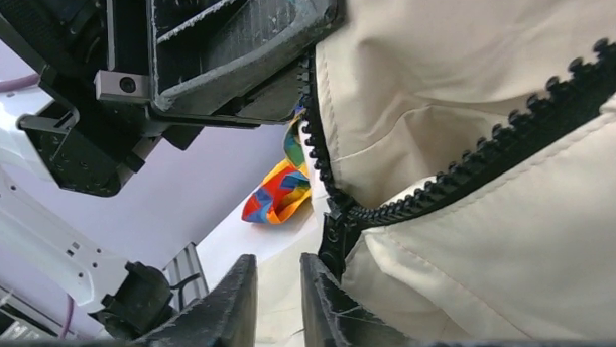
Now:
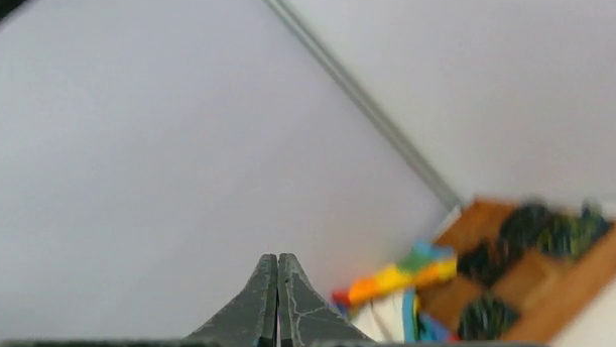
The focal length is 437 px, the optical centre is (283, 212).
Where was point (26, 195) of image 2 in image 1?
out of view
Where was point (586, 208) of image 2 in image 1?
out of view
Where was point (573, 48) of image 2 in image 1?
out of view
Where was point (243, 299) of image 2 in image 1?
on the gripper
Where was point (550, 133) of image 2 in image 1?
out of view
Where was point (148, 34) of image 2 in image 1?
out of view
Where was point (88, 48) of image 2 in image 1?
out of view
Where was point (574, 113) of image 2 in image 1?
out of view
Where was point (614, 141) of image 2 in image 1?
out of view
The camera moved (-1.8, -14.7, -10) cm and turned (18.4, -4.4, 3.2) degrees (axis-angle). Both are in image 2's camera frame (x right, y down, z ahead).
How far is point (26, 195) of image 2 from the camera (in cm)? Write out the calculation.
Same point in image 1: out of view, so can't triangulate
Estimated depth ≈ 81.5 cm
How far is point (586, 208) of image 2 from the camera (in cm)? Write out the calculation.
Same point in image 1: out of view, so can't triangulate
Estimated depth ≈ 57.8 cm
